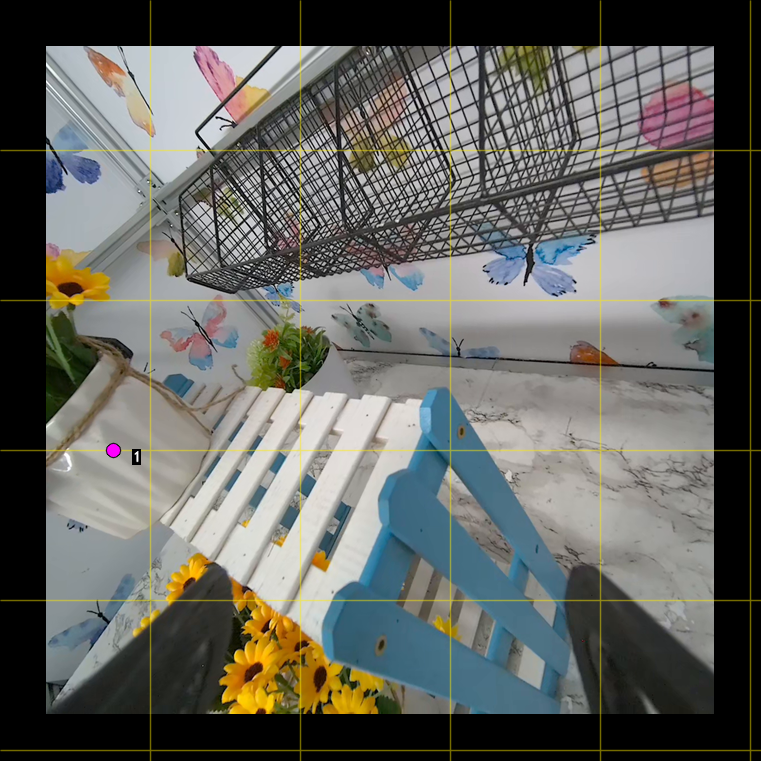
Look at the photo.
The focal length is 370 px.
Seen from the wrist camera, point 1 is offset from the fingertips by 16.7 cm left.
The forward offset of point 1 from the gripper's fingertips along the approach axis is 11.7 cm.
